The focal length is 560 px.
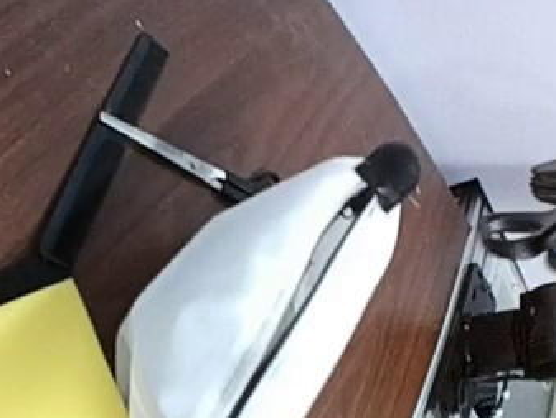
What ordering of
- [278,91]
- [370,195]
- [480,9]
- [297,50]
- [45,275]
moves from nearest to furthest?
[45,275]
[370,195]
[278,91]
[297,50]
[480,9]

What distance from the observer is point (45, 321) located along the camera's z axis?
22.0cm

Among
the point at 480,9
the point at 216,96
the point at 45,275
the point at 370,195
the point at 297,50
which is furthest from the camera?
the point at 480,9

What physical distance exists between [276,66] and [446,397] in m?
0.333

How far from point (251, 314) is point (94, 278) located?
0.325 feet

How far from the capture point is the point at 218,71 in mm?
392

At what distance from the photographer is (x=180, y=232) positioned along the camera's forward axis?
32.7 centimetres

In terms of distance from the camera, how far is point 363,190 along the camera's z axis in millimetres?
299

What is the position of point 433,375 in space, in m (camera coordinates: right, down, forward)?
(0.150, 0.154, 0.499)

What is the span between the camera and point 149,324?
218mm

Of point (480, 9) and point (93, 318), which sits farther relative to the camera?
point (480, 9)

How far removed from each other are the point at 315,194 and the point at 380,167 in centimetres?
4.6

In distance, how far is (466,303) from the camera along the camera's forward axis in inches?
22.09

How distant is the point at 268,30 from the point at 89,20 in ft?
0.567

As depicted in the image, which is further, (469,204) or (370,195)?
(469,204)

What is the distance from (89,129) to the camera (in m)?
0.299

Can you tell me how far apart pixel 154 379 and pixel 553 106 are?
21.88 inches

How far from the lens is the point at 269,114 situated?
42.1 centimetres

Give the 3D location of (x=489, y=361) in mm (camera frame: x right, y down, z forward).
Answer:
(212, 143, 509)

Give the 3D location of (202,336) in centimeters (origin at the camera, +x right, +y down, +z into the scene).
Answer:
(-2.9, 4.9, 20.9)

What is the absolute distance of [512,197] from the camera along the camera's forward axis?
2.203 feet

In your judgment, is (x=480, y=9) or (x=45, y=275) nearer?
(x=45, y=275)
